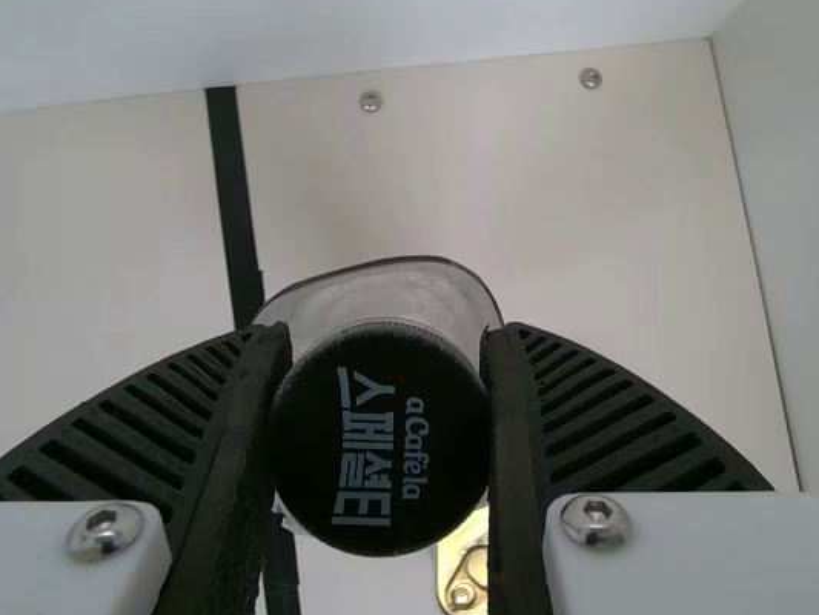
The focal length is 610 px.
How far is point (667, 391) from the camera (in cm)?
36.3
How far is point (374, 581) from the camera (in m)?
0.34
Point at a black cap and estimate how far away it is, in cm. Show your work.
Location: (380, 412)
Opposite edges: (379, 322), (379, 555)
Apparent span = 555 − 322 = 233 px
Real span ≈ 4.0 cm
Distance = focal length × real span ÷ apparent span = 610 × 4.0 ÷ 233 = 10.5 cm
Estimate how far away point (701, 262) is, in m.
0.38
